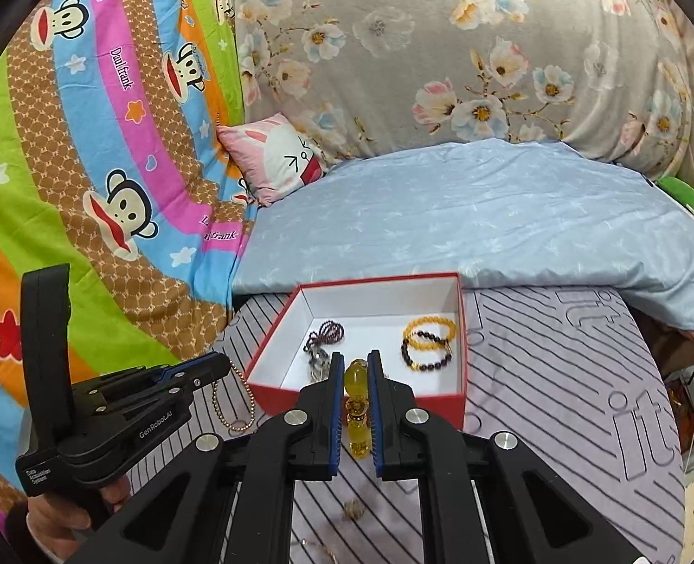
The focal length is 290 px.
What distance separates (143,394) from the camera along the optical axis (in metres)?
0.124

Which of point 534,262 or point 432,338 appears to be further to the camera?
point 534,262

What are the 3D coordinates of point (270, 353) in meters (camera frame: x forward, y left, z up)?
(0.337, 0.094, -0.087)

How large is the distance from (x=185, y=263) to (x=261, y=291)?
0.639 ft

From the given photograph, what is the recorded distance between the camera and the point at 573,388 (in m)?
0.218

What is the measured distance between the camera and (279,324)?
0.364 metres

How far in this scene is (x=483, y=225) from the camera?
1.586 ft

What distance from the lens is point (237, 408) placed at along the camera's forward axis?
1.078 feet

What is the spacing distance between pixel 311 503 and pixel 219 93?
112.4 centimetres

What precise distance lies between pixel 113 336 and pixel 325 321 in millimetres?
355

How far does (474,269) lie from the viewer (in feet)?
1.264

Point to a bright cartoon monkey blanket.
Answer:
(99, 141)

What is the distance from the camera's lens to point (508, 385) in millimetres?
256

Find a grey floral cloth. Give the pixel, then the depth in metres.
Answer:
(471, 62), 0.710 metres

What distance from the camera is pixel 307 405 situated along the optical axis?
0.279 ft

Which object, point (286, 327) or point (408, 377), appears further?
point (286, 327)

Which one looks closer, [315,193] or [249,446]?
[249,446]

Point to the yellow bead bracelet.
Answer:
(357, 435)

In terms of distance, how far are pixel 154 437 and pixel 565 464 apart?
30.8 cm

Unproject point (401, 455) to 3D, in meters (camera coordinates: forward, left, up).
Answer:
(0.063, -0.014, -0.044)
